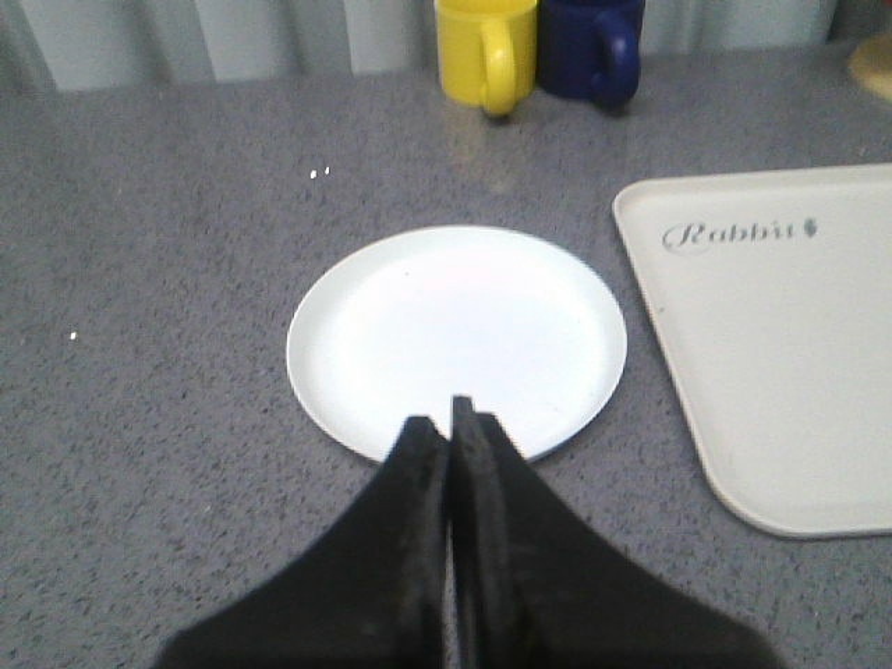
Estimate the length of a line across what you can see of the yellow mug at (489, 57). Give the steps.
Actual span ≈ 8.3 cm
Opposite edges: (439, 57), (534, 57)
Span in pixels = 534 − 439 = 95 px
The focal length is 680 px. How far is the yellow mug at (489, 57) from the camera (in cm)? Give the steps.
Distance from the camera = focal length × actual span / span in pixels = 680 × 8.3 / 95 = 59.4 cm
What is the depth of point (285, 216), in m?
0.496
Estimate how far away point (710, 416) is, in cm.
34.5
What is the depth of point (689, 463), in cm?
32.7
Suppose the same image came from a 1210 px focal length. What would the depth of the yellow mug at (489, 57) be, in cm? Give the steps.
Distance from the camera = focal length × actual span / span in pixels = 1210 × 8.3 / 95 = 105.7 cm
